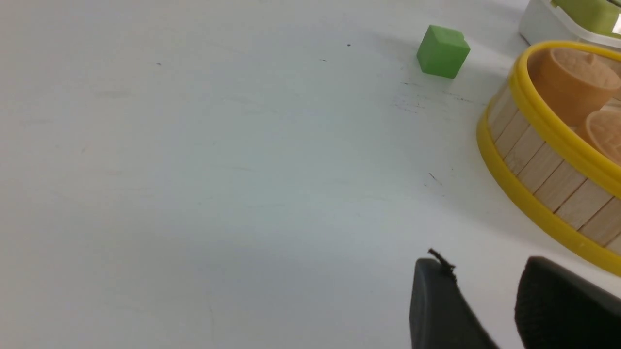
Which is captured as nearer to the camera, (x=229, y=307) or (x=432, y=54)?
(x=229, y=307)

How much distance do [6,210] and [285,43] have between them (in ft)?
0.874

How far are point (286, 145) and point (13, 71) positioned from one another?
0.184 m

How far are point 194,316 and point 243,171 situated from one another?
0.099m

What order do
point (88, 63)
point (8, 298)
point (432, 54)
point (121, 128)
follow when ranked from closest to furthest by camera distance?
point (8, 298), point (121, 128), point (88, 63), point (432, 54)

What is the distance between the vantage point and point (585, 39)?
0.440m

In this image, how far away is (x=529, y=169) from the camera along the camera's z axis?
0.295m

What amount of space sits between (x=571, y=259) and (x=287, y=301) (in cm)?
18.9

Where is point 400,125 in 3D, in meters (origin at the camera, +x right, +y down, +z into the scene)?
(0.070, -0.043, 0.349)

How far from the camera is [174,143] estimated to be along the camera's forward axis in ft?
0.896

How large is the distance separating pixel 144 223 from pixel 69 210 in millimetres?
37

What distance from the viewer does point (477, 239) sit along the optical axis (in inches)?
10.88

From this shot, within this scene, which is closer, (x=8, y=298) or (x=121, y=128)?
(x=8, y=298)

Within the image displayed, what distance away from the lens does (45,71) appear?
0.295 metres

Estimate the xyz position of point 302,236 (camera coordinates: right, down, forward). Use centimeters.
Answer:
(-0.6, 3.2, 24.4)

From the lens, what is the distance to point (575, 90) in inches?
13.23

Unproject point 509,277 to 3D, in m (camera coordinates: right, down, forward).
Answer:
(0.116, 0.058, 0.259)

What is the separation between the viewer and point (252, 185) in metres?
0.264

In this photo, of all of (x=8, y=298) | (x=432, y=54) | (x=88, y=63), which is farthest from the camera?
(x=432, y=54)

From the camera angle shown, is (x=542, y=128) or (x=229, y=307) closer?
(x=229, y=307)

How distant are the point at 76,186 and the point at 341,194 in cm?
15.0

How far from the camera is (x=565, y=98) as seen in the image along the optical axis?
343mm

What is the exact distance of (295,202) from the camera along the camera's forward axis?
0.262 m
